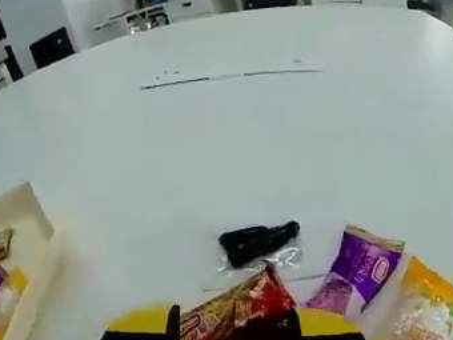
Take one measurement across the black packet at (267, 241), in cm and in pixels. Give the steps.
Physical size ≈ 4.8 cm
Endpoints: (225, 252), (297, 235)
Size in pixels = √((297 - 225)² + (252 - 235)²) = 74 px
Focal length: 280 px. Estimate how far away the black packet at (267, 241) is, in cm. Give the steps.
Depth = focal length × physical size / size in pixels = 280 × 4.8 / 74 = 18.2 cm
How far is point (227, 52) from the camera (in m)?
0.489
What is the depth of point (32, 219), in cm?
23.3
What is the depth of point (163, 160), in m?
0.272
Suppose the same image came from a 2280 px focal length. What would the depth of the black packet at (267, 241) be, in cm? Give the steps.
Depth = focal length × physical size / size in pixels = 2280 × 4.8 / 74 = 147.9 cm
